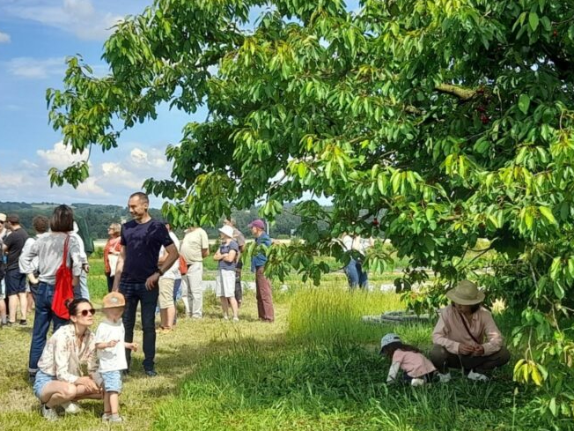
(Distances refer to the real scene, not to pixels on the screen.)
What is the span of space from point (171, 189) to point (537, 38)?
4.18m

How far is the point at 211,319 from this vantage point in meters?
14.2

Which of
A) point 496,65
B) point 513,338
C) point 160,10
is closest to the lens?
point 513,338

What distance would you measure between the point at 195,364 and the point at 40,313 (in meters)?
2.04

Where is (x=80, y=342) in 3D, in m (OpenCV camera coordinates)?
(-1.93, 1.18, 7.27)

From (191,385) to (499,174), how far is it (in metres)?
4.02

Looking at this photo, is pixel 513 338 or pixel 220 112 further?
pixel 220 112

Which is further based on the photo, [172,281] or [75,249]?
[172,281]

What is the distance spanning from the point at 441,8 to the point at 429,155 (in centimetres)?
132

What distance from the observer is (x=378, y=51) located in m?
6.87

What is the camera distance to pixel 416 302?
26.6 ft

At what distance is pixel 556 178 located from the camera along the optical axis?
16.7 feet

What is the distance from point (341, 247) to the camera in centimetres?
703

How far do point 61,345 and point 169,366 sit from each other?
2.54 meters

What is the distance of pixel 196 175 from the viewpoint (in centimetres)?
861

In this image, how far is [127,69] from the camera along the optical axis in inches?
323

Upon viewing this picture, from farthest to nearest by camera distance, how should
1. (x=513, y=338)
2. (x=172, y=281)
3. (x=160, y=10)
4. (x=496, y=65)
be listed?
(x=172, y=281) → (x=160, y=10) → (x=496, y=65) → (x=513, y=338)

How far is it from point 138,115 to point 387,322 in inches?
217

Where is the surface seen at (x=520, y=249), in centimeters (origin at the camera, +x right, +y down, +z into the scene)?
(186, 27, 623)

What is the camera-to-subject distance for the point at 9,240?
12.7m

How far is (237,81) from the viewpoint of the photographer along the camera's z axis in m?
7.34

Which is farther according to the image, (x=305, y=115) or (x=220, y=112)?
(x=220, y=112)

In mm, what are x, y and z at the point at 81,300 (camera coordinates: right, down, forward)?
(-1948, 800, 7358)
